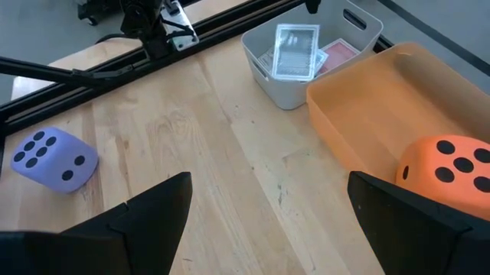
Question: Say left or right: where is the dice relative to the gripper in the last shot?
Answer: left

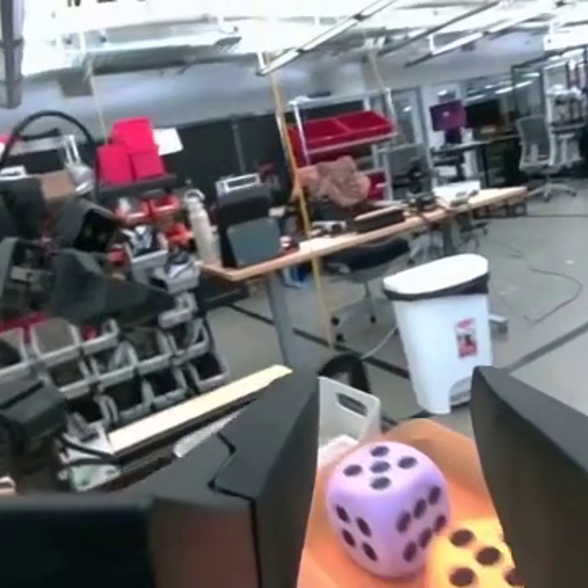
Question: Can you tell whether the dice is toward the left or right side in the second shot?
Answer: right

